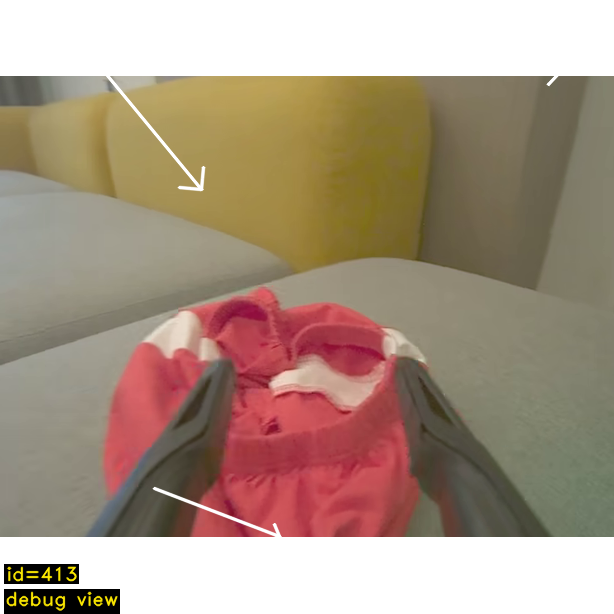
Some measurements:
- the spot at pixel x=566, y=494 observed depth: 0.22 metres
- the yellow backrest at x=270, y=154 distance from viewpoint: 0.80 metres
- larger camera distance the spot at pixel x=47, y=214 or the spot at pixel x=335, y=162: the spot at pixel x=47, y=214
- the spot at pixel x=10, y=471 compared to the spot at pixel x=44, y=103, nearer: the spot at pixel x=10, y=471
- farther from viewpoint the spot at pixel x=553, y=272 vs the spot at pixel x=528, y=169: the spot at pixel x=553, y=272
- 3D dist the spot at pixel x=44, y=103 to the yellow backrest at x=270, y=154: 3.11 metres
